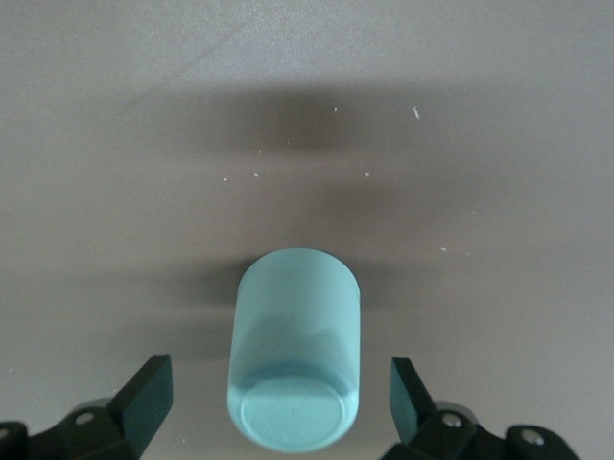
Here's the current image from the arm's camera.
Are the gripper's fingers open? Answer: Yes, they're open.
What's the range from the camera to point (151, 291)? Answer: ~9.0 inches
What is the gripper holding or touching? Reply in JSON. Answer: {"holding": null, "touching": null}
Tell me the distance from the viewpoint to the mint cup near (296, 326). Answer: ~6.6 inches
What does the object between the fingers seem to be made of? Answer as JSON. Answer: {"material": "plastic"}
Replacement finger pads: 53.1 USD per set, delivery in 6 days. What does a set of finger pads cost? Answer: 53.1 USD
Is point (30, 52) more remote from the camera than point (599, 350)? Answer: No
